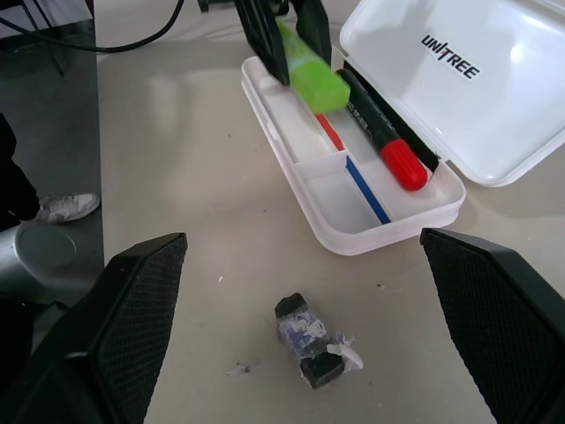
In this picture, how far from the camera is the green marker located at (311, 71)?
23.7 cm
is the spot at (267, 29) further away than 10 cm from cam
yep
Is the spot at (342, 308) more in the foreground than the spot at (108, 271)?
nope
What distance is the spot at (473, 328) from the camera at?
7.6 cm
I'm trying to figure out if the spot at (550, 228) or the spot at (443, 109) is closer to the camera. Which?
the spot at (550, 228)
